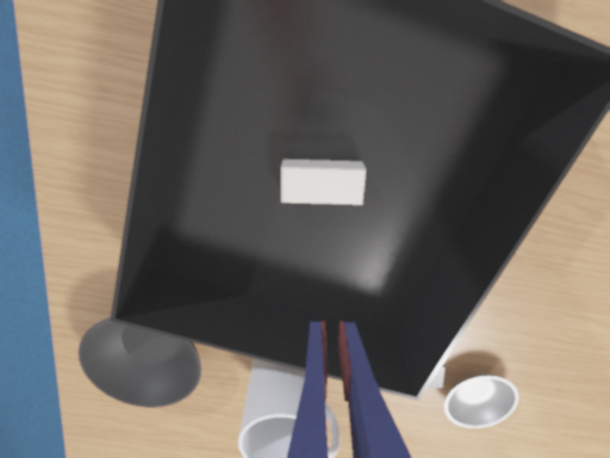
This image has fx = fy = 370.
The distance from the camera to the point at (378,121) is 0.331 metres.
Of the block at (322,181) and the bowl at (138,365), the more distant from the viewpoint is the bowl.
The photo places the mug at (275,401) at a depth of 0.361 metres.
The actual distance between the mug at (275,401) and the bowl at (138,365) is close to 0.193 metres.
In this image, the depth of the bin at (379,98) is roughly 0.323 metres.
